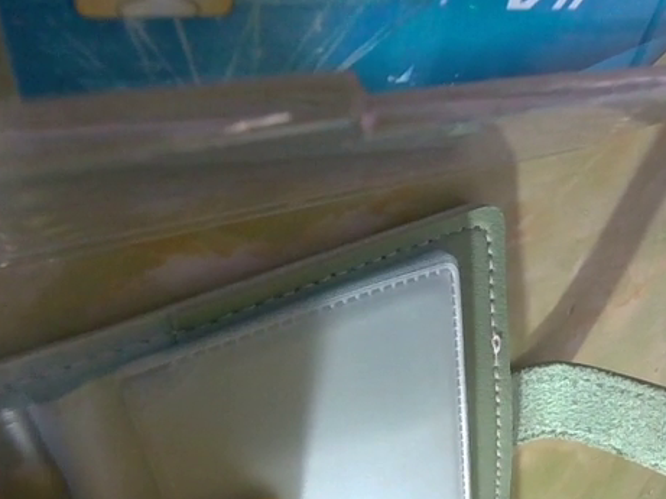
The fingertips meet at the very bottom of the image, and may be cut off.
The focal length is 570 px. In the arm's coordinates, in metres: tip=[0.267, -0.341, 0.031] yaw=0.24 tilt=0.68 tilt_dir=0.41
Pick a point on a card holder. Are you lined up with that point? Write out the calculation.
Card holder: at (317, 434)
Spot straight below the gripper: (392, 467)
Error right in the image ≈ -0.014 m
Error up in the image ≈ 0.013 m
Image right, in the arm's axes = (cos(yaw), sin(yaw)) = (cos(0.24), sin(0.24)) = (0.971, 0.238)
Image up, in the arm's axes = (-sin(yaw), cos(yaw)) = (-0.238, 0.971)
Move = error right × image right + error up × image up = -0.014 × (0.971, 0.238) + 0.013 × (-0.238, 0.971) = (-0.017, 0.009) m
New position = tip + move = (0.267, -0.341) + (-0.017, 0.009) = (0.250, -0.332) m
Distance to move = √((-0.017)² + 0.009²) = 0.019 m
Lined up (within 0.02 m)? 0.019 < 0.02, so yes
